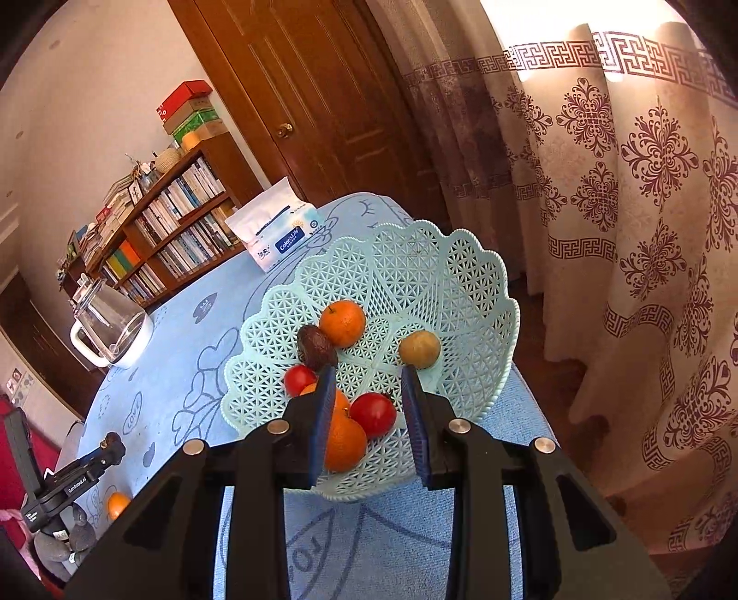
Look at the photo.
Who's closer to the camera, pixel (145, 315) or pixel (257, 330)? Pixel (257, 330).
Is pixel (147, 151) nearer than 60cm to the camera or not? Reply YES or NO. NO
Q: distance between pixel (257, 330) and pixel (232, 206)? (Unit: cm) Best guess: 116.9cm.
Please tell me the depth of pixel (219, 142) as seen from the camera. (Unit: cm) It's about 100.3cm away.
